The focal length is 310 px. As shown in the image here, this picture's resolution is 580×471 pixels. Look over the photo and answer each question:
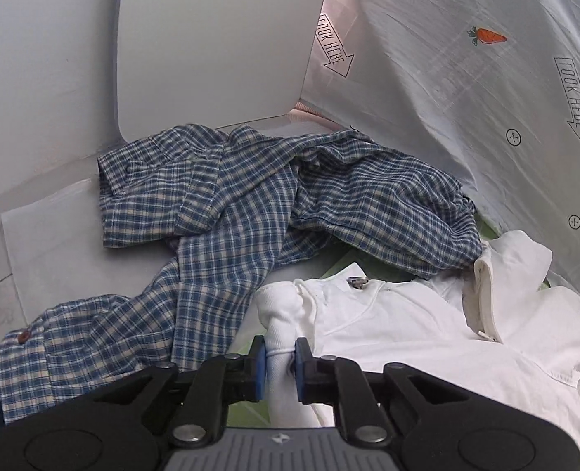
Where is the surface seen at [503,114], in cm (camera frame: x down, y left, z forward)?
(-21.3, -35.4, 39.9)

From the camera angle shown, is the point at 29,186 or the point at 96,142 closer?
the point at 29,186

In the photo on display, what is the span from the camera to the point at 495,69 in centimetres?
37.6

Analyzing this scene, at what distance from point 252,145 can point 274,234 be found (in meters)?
0.10

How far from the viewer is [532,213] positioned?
0.43 m

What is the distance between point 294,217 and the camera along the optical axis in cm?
30.3

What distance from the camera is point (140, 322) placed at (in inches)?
7.16

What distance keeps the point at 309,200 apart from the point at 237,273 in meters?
0.12

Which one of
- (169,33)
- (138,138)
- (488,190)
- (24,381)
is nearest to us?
(24,381)

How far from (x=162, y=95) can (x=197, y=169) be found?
178 millimetres

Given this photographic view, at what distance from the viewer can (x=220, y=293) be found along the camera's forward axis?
20.7 cm

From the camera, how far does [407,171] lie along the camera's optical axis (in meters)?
0.32

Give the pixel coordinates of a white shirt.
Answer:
(425, 330)

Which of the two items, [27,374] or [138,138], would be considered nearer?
[27,374]

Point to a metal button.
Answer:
(357, 282)

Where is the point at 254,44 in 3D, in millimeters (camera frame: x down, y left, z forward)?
(-314, 54, 433)

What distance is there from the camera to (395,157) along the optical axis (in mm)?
332

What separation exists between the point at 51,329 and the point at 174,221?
5.28 inches

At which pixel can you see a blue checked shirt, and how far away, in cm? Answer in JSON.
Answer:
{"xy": [239, 218], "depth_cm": 27.2}

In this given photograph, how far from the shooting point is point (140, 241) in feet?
0.80
